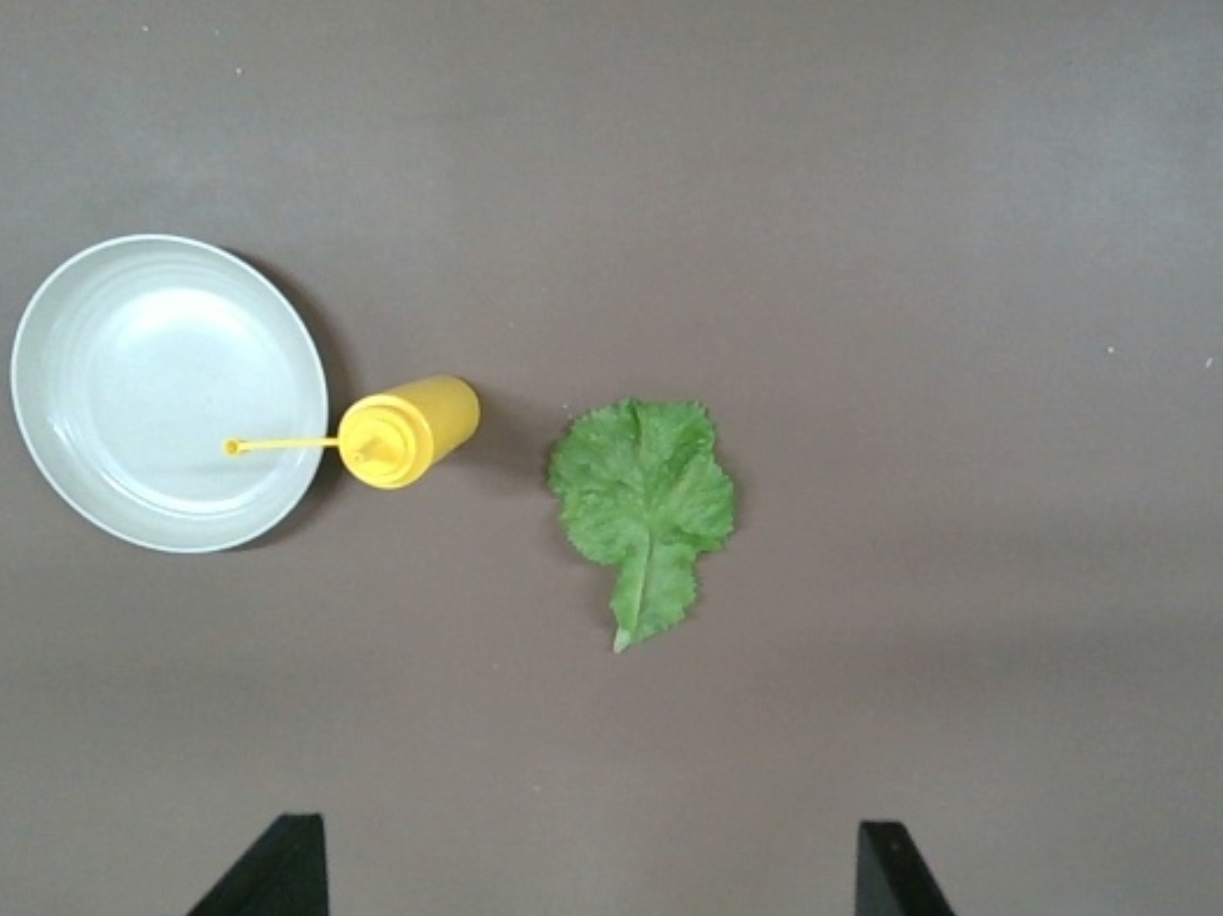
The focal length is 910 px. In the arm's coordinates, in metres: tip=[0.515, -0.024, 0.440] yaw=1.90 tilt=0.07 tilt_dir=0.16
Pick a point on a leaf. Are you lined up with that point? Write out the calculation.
Leaf: pixel (645, 495)
Spot straight below the gripper: (643, 480)
Error right in the image ≈ 0.001 m
Error up in the image ≈ -0.009 m
Image right, in the arm's axes = (cos(yaw), sin(yaw)) = (cos(1.90), sin(1.90)) = (-0.323, 0.946)
Image up, in the arm's axes = (-sin(yaw), cos(yaw)) = (-0.946, -0.323)
Move = error right × image right + error up × image up = 0.001 × (-0.323, 0.946) + (-0.009) × (-0.946, -0.323) = (0.008, 0.004) m
Goal = tip + move = (0.515, -0.024) + (0.008, 0.004) = (0.523, -0.020) m
Length of the move = √(0.008² + 0.004²) = 0.009 m
Lined up (within 0.02 m)? 0.009 < 0.02, so yes
